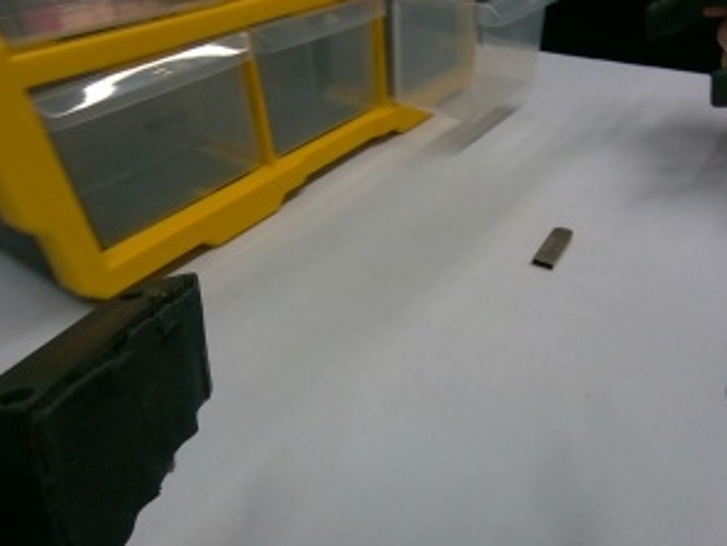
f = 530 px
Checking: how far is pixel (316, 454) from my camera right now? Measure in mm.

That's 203 mm.

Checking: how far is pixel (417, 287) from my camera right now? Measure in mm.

That's 276 mm.

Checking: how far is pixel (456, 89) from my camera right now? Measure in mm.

That's 375 mm.

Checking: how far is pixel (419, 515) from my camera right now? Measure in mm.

That's 179 mm.

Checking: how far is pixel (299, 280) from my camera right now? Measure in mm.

That's 290 mm.

